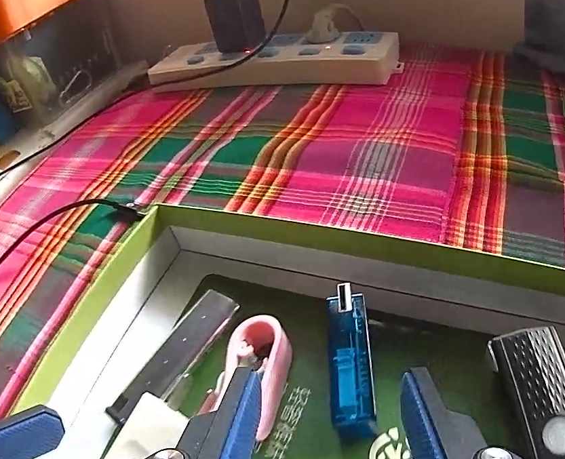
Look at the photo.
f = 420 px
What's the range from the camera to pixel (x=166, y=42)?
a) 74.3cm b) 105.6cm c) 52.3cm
c
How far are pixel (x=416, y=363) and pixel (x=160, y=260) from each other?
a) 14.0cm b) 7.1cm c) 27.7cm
a
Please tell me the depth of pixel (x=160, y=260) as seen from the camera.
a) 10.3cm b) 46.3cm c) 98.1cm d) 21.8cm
d
